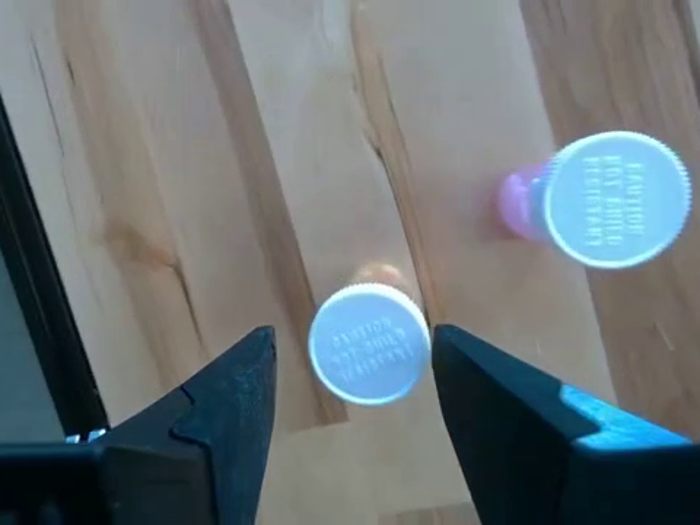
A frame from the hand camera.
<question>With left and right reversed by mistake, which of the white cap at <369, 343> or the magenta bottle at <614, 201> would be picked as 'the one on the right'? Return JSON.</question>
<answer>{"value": "the white cap"}</answer>
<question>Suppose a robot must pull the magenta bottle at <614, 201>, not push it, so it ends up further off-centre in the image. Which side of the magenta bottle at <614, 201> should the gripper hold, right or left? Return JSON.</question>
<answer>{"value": "right"}</answer>
